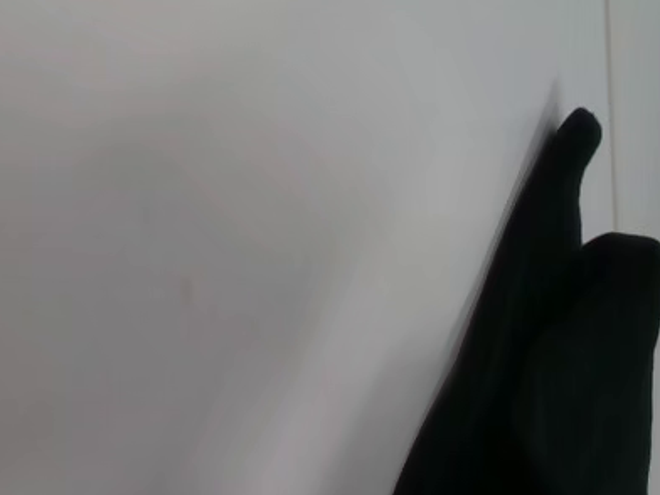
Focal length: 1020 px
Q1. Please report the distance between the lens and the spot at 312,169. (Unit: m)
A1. I'd say 0.166 m.

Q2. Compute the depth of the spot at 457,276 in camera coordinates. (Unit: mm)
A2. Roughly 237 mm from the viewpoint.

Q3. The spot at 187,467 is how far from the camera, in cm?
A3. Depth: 13.9 cm.

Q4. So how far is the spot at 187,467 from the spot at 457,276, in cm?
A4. Somewhere around 11.2 cm.

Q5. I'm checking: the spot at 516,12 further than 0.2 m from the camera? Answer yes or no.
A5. Yes

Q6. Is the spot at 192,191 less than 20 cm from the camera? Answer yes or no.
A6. Yes

